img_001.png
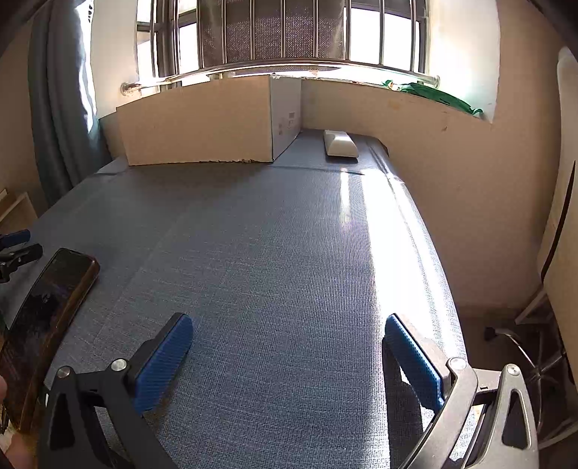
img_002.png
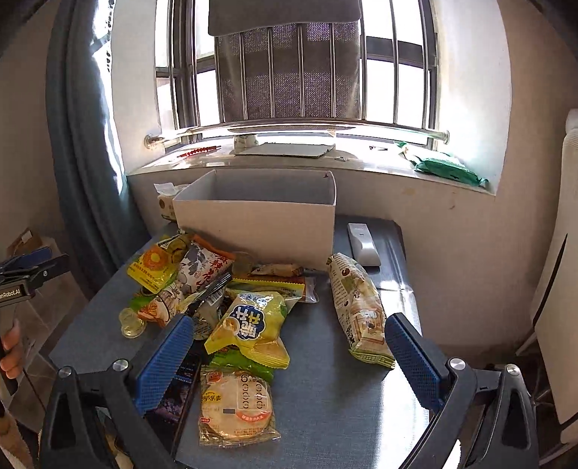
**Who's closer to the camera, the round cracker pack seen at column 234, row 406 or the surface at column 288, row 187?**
the round cracker pack seen at column 234, row 406

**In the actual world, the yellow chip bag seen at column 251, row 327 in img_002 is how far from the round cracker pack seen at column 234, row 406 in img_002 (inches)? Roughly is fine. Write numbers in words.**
three inches

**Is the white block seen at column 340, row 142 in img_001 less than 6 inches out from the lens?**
no

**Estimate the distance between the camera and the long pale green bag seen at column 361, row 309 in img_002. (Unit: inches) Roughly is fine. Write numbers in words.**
ten inches

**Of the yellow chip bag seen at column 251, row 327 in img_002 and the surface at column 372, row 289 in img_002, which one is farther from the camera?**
the surface at column 372, row 289 in img_002

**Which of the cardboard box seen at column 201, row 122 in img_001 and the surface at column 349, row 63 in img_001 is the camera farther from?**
the surface at column 349, row 63 in img_001

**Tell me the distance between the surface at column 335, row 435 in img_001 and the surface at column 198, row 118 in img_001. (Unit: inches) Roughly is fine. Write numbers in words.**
fourteen inches

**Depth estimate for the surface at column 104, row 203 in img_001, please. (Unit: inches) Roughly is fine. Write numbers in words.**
nine inches

